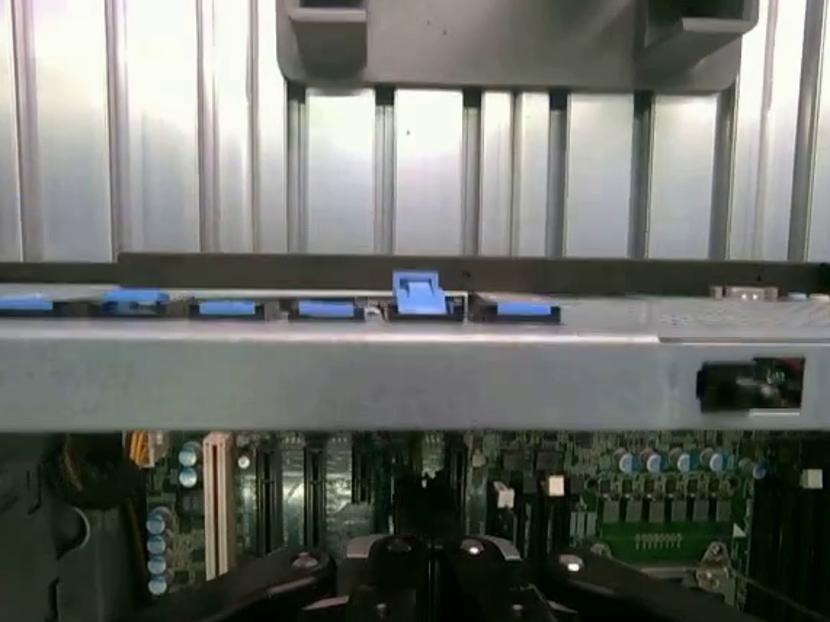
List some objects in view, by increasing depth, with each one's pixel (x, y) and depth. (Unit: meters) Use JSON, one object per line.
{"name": "blue plastic clip", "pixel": [220, 307], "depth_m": 0.116}
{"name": "blue plastic clip", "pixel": [115, 301], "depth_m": 0.116}
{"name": "blue plastic clip", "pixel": [305, 308], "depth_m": 0.117}
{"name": "blue plastic clip", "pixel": [509, 308], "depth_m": 0.119}
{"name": "blue plastic clip", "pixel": [416, 292], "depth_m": 0.130}
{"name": "green circuit board", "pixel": [649, 500], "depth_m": 0.258}

